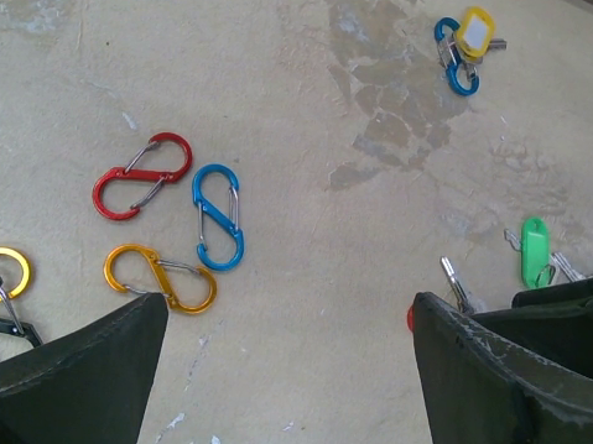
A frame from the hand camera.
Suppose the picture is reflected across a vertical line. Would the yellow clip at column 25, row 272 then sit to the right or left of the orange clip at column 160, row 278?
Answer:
right
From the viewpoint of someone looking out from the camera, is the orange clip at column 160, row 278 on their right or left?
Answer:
left
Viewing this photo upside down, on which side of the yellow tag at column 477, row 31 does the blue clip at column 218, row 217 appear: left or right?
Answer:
right
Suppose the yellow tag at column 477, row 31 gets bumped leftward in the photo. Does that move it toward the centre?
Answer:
yes
